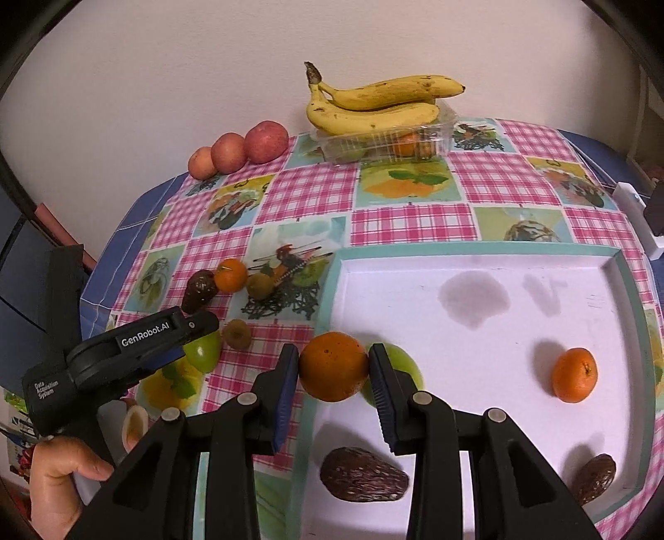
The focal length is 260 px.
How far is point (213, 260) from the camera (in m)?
0.30
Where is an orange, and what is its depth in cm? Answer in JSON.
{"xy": [333, 360], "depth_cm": 11.1}
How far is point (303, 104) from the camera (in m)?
0.38
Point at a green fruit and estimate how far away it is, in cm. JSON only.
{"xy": [203, 351], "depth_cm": 19.9}
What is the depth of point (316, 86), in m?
0.27
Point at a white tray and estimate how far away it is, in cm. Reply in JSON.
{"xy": [533, 300], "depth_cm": 16.1}
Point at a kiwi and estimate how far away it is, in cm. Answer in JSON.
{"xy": [236, 332], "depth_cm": 20.8}
